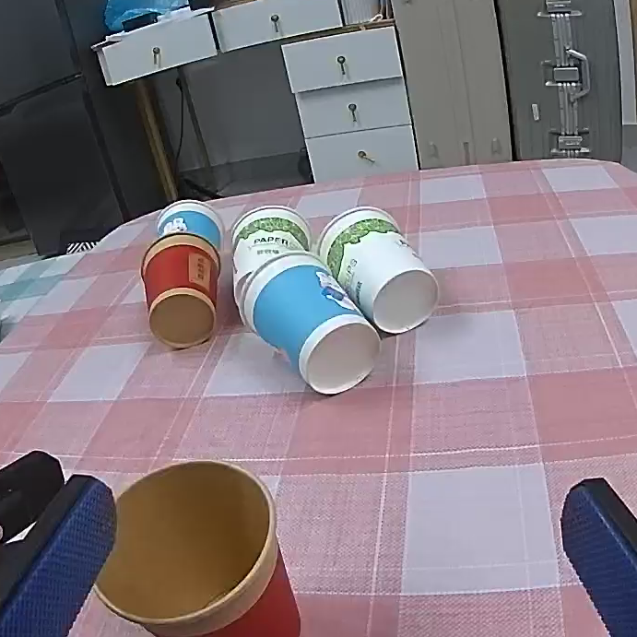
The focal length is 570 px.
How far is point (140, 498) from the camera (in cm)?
20.3
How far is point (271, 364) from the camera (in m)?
0.41
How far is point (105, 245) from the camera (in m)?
0.72
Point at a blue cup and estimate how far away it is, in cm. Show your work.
Location: (300, 308)
Opposite edges: (264, 265), (356, 383)
Span in the image = √((356 - 264)² + (383 - 265)²) = 150 px
Physical span ≈ 10.1 cm
Depth = focal length × physical span / span in the image = 570 × 10.1 / 150 = 38.4 cm
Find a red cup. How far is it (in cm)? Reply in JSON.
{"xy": [182, 266], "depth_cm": 44.7}
